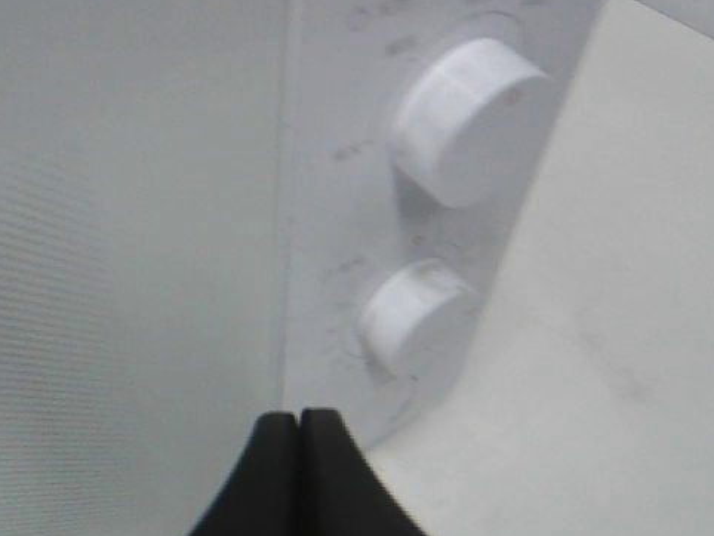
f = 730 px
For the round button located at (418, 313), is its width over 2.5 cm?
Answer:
yes
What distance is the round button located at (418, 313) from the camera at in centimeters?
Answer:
roughly 24 cm
